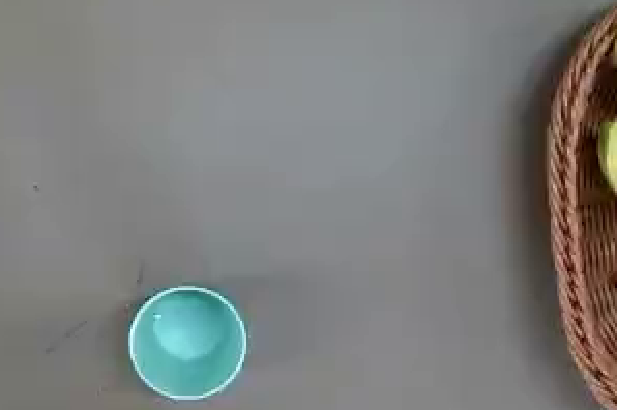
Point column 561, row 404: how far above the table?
~0.000m
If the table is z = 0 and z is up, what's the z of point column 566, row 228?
~0.055m
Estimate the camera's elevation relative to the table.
~0.611m
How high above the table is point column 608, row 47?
~0.054m
